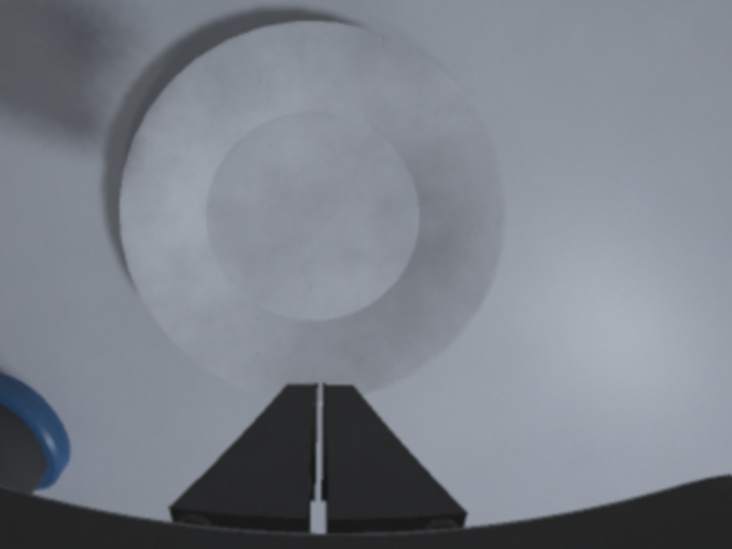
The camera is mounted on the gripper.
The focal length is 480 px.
the plate located at (313, 209) camera depth ... 8.9 in
the spot at pixel (340, 64) observed depth ... 7.7 in
lens-to-spot at pixel (505, 387) distance ... 10.7 in
the spot at pixel (474, 354) depth (from camera) ... 10.3 in
Euclidean the spot at pixel (340, 64)–the plate located at (313, 209) ... 2.7 in
the spot at pixel (377, 348) camera range ... 9.5 in
